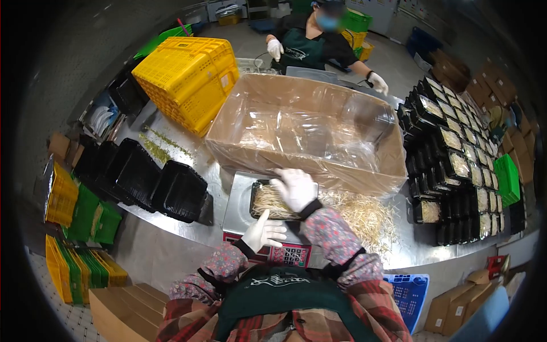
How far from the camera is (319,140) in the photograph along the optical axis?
0.764 m

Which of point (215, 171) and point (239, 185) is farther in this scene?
point (215, 171)

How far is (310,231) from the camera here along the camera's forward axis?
40.2cm

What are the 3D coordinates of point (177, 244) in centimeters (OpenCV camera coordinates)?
(-94.9, 69.7, 129.9)

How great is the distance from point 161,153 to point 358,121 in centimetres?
103.8

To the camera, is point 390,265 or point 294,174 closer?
point 294,174

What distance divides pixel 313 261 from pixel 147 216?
2.457ft

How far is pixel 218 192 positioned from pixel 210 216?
0.106m

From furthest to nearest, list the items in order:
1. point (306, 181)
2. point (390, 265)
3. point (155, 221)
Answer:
1. point (155, 221)
2. point (390, 265)
3. point (306, 181)

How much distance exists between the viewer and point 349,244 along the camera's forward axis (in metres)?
0.349

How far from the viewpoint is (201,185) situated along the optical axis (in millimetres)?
595

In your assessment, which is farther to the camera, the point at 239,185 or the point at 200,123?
the point at 200,123

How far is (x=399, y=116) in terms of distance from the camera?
79.0 cm

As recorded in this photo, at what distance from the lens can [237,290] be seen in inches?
11.65

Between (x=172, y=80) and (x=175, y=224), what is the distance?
0.572m

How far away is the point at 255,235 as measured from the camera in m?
0.426

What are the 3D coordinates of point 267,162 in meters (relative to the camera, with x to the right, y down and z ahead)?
(-0.044, -0.021, 0.595)

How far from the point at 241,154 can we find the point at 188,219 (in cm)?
30.3

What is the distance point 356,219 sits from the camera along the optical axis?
0.596 m

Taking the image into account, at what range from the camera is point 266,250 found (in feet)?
1.772

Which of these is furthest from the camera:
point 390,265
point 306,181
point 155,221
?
point 155,221

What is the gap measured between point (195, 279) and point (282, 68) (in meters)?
1.207

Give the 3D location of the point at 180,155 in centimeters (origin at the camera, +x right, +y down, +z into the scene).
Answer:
(-48.6, -6.5, 75.1)
